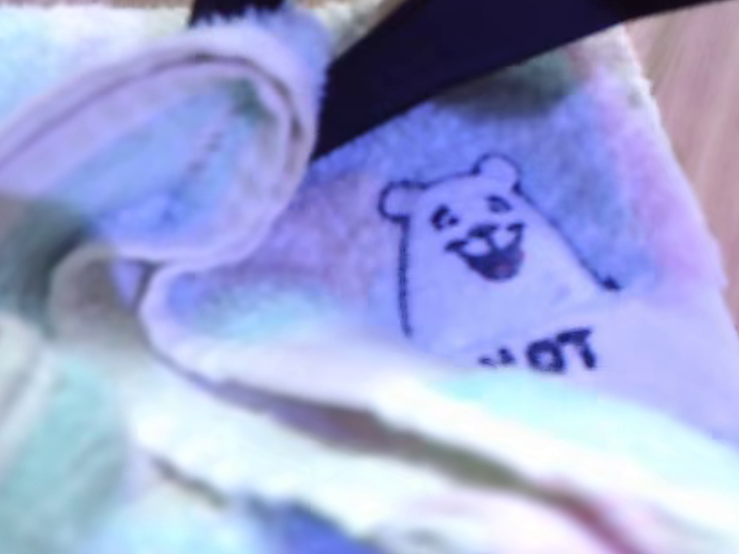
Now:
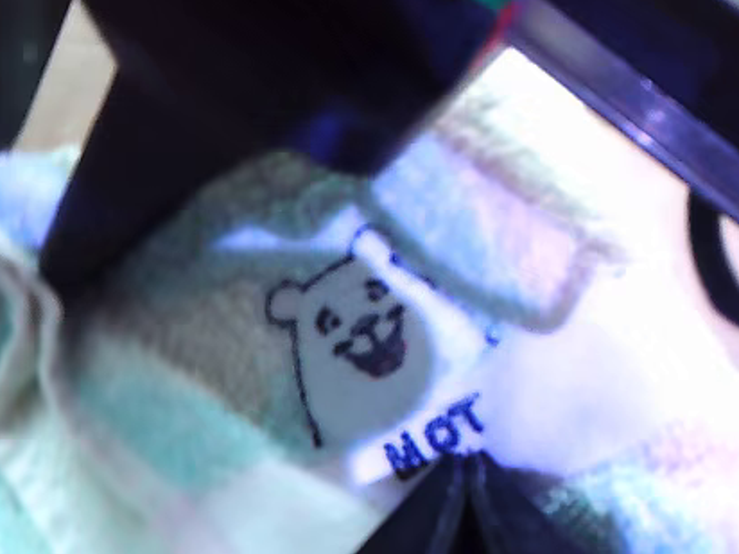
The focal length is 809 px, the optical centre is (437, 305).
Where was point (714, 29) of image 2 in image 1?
moved
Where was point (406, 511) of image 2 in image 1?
on the gripper
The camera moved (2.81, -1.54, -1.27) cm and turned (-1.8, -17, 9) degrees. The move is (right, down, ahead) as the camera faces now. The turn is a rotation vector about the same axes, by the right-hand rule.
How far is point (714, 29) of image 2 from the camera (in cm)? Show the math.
Match in image 1: it moved, so can't triangulate
Depth by eye: about 7.5 cm
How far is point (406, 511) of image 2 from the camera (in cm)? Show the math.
Match in image 1: it moves with the camera, so can't triangulate
Depth by eye: about 11.0 cm
